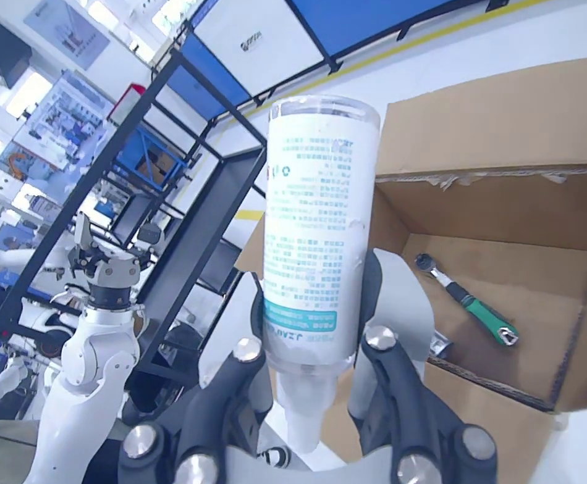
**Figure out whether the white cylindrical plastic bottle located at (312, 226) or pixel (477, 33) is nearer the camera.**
the white cylindrical plastic bottle located at (312, 226)

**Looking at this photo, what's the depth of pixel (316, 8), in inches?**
98.0 in

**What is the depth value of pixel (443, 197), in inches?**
16.3 in

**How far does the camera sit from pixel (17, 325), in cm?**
68.9 cm

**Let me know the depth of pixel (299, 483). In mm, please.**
57 mm

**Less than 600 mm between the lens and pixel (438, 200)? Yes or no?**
yes

